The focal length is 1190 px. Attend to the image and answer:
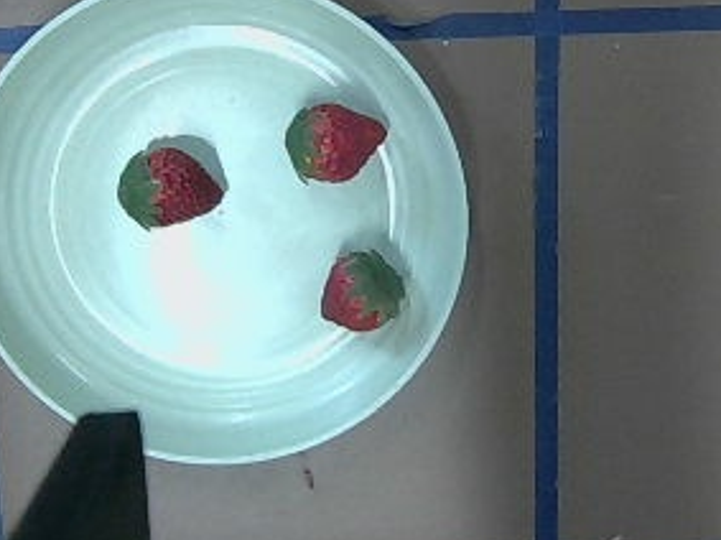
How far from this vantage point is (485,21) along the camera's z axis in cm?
46.0

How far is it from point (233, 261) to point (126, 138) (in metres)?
0.07

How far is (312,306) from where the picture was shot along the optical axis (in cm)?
48.8

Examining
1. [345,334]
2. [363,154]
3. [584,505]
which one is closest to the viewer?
[363,154]

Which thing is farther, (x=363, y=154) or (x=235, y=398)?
(x=235, y=398)

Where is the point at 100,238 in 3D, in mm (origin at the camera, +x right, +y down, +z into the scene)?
(-103, -13, 481)

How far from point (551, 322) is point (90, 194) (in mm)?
194

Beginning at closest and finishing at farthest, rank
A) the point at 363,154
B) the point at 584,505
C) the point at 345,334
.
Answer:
1. the point at 363,154
2. the point at 345,334
3. the point at 584,505

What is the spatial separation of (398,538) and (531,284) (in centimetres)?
12.7

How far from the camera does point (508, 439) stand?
51.4 cm

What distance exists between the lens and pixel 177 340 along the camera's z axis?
1.621 feet

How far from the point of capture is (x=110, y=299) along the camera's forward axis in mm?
489

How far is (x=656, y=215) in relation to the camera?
0.48 m

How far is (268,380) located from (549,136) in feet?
0.50

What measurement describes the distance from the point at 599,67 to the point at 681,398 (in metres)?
0.15

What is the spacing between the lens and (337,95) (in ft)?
1.51

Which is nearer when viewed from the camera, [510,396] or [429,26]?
[429,26]

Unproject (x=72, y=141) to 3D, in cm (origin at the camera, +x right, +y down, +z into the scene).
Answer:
(-11.2, -5.0, 46.8)

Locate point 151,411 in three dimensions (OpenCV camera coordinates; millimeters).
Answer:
(-84, 56, 495)

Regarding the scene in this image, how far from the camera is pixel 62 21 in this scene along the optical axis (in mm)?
436

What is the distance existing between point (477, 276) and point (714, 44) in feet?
0.44

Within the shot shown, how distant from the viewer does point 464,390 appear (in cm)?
50.8

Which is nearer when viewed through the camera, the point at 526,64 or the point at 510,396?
the point at 526,64
